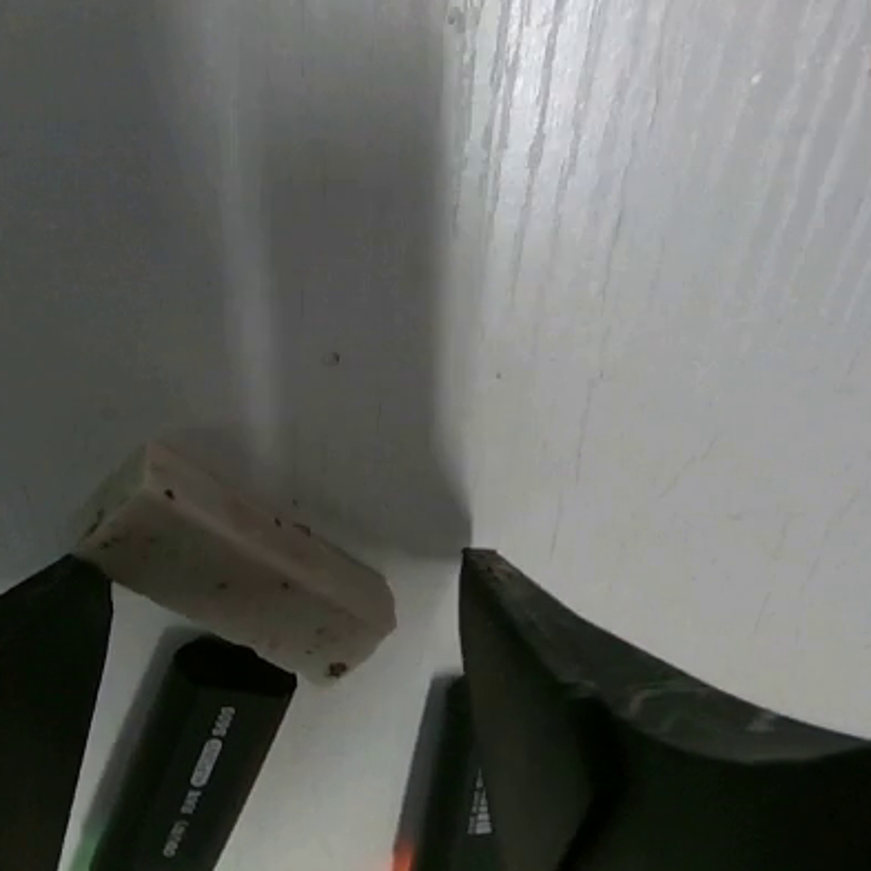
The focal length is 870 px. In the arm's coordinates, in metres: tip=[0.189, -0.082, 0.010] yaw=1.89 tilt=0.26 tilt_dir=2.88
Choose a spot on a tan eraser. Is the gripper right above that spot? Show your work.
Tan eraser: pixel (251, 575)
Spot straight below the gripper: (280, 565)
Gap right in the picture ≈ -0.005 m
Gap up in the picture ≈ 0.007 m
Picture right, in the arm's axes = (cos(yaw), sin(yaw)) = (cos(1.89), sin(1.89)) = (-0.314, 0.949)
Picture up, in the arm's axes = (-sin(yaw), cos(yaw)) = (-0.949, -0.314)
Move = gap right * picture right + gap up * picture up = -0.005 * (-0.314, 0.949) + 0.007 * (-0.949, -0.314) = (-0.005, -0.007) m
Goal = tip + move = (0.189, -0.082) + (-0.005, -0.007) = (0.184, -0.089) m
Length of the move = sqrt((-0.005)^2 + (-0.007)^2) = 0.009 m
Lined up (within 0.02 m)? 0.009 < 0.02, so yes
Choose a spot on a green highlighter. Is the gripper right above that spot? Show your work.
Green highlighter: pixel (222, 701)
Spot straight below the gripper: (280, 565)
Gap right in the picture ≈ -0.012 m
Gap up in the picture ≈ -0.026 m
Picture right, in the arm's axes = (cos(yaw), sin(yaw)) = (cos(1.89), sin(1.89)) = (-0.314, 0.949)
Picture up, in the arm's axes = (-sin(yaw), cos(yaw)) = (-0.949, -0.314)
Move = gap right * picture right + gap up * picture up = -0.012 * (-0.314, 0.949) + (-0.026) * (-0.949, -0.314) = (0.028, -0.003) m
Goal = tip + move = (0.189, -0.082) + (0.028, -0.003) = (0.217, -0.085) m
Length of the move = sqrt(0.028^2 + (-0.003)^2) = 0.028 m
Lined up (within 0.02 m)? 0.028 >= 0.02, so no
